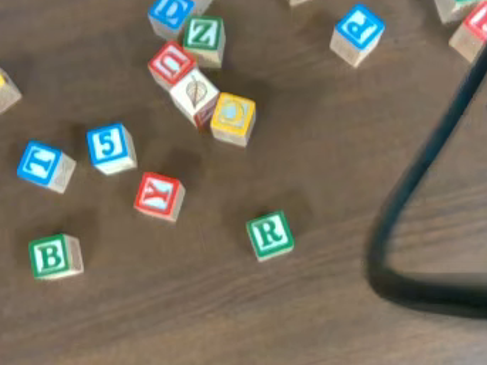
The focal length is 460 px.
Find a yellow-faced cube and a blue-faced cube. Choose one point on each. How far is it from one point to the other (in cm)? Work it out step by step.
Yellow-faced cube: at (233, 122), depth ~ 37.1 cm
Blue-faced cube: at (47, 165), depth ~ 37.4 cm
Offset across the image ~ 15.5 cm
Depth offset = 37.4 - 37.1 = 0.3 cm
Straight-line distance = sqrt(offset across the image**2 + depth offset**2) = sqrt(15.5**2 + 0.3**2) = 15.5 cm
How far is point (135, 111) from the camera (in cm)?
40.9
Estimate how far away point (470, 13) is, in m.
0.373
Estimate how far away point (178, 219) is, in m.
0.394
